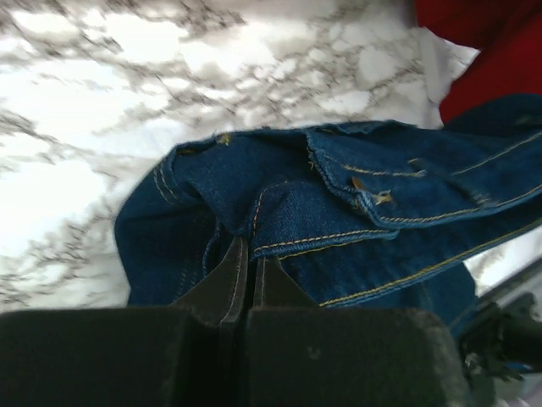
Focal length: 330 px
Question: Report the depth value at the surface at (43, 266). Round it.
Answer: Close to 23 centimeters.

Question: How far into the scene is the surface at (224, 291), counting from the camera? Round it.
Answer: The depth is 9 centimeters.

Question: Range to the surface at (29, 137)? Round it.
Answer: Roughly 23 centimeters.

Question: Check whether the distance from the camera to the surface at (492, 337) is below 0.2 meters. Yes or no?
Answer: No

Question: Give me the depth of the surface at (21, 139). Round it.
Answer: It's about 23 centimeters away.

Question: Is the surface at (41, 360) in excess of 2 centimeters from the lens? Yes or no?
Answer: Yes

